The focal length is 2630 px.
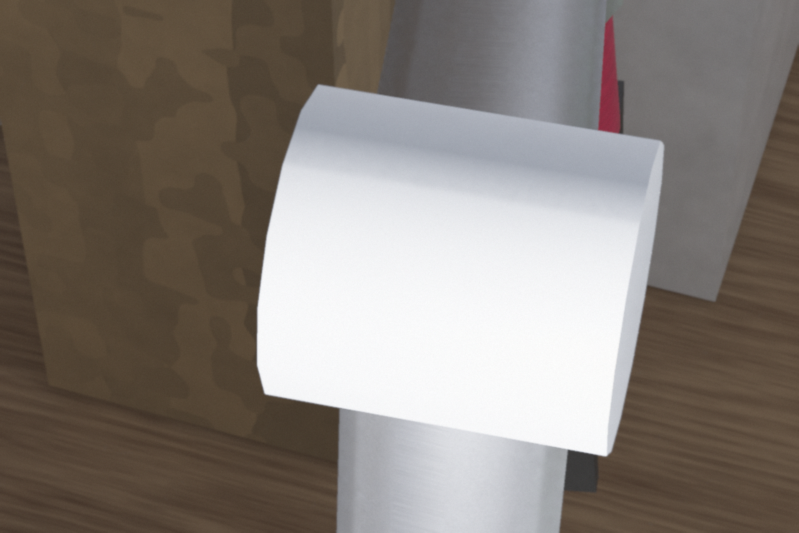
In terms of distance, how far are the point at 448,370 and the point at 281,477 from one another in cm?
159.5

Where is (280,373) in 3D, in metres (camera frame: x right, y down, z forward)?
(-0.024, 0.022, 0.543)

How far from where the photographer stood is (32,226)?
6.592ft

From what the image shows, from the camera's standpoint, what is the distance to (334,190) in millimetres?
529

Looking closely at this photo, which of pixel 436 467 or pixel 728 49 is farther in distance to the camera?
pixel 728 49

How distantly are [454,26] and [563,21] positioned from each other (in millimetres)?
28

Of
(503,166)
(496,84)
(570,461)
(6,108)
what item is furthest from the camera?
(6,108)

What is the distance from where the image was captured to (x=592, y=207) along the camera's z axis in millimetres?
524

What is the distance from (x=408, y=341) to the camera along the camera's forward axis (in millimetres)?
528

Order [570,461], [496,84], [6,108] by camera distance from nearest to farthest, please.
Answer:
1. [496,84]
2. [570,461]
3. [6,108]

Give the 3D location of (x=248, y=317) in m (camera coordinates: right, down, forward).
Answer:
(-0.115, 0.039, 2.008)

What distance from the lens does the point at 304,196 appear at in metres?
0.529

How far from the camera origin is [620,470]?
2.118 m

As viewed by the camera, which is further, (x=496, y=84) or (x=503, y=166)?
(x=496, y=84)

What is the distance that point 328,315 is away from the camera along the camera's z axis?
0.529 m

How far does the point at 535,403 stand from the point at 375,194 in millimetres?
53

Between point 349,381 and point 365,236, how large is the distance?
3.2 centimetres

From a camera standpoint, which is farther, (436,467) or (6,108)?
(6,108)

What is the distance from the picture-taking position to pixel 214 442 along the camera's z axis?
7.013ft

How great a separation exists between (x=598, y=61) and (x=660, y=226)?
1.562 meters

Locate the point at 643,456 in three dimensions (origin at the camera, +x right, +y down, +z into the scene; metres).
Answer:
(0.197, 0.154, 2.126)

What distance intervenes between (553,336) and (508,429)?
30 mm

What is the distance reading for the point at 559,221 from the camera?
0.523 meters
